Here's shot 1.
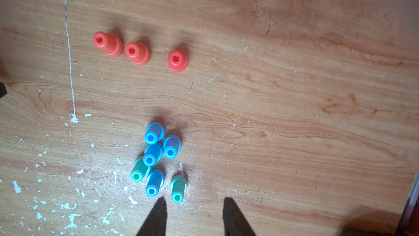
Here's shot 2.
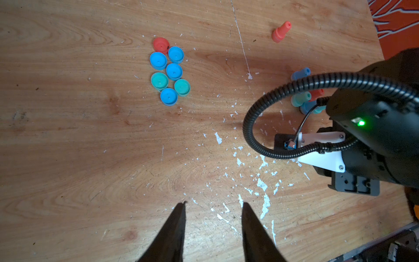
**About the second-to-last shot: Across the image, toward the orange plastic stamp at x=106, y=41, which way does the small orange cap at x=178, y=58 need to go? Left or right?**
Left

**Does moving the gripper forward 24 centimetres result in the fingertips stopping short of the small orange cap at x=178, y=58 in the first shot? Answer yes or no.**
No

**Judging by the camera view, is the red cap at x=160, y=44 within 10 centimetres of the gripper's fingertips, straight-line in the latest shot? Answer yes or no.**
No

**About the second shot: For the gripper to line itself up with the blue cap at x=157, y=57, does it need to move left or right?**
Left

